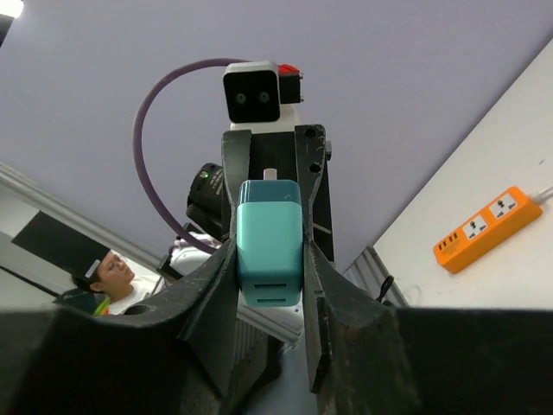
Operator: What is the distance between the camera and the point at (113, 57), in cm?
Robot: 65.6 cm
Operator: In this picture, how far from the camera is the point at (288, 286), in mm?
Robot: 132 mm
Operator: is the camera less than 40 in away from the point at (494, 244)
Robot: Yes
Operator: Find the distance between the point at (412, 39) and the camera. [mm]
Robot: 668 mm
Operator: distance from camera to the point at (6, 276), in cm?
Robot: 236.4 cm
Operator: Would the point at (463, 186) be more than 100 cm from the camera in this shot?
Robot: No
